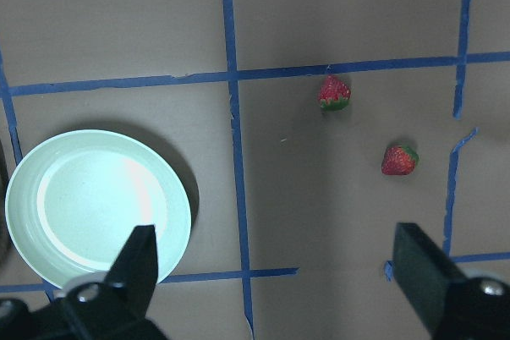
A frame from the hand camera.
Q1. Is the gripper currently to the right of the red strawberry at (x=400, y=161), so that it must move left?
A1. No.

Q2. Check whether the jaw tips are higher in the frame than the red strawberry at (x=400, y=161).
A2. No.

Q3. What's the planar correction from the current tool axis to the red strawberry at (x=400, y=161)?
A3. Right 14.1 cm, down 3.6 cm.

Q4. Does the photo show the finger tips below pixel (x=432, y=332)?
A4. No.

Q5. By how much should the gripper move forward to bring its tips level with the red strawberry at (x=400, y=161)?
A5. 24.8 cm.

